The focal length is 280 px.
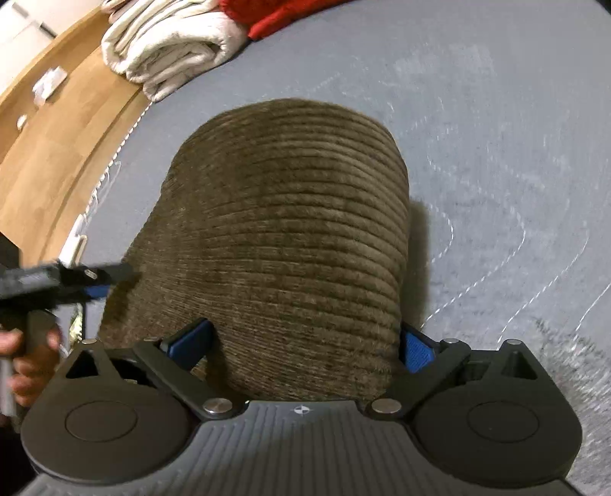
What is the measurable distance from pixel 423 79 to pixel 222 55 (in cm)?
65.5

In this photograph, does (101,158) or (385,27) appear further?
(101,158)

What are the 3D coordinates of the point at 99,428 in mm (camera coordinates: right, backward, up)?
(-44, -42, -38)

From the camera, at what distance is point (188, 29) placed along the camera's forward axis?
57.6 centimetres

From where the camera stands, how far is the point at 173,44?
627 millimetres

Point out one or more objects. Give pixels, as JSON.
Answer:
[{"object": "wooden floor", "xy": [50, 145]}, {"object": "pants", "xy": [282, 237]}]

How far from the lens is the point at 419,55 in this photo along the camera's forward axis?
12.96 inches

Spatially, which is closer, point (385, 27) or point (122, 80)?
point (385, 27)

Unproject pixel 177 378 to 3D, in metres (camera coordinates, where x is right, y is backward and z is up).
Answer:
(-0.035, -0.069, -0.034)

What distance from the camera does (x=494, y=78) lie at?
248 mm

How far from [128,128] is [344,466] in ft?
4.126

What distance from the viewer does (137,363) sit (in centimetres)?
7.4

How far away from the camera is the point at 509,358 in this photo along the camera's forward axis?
0.072 m

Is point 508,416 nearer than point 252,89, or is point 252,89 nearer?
point 508,416

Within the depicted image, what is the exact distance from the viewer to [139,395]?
0.057 m

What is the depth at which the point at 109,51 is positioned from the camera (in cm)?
65.7

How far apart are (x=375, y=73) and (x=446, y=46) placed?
5.17 inches
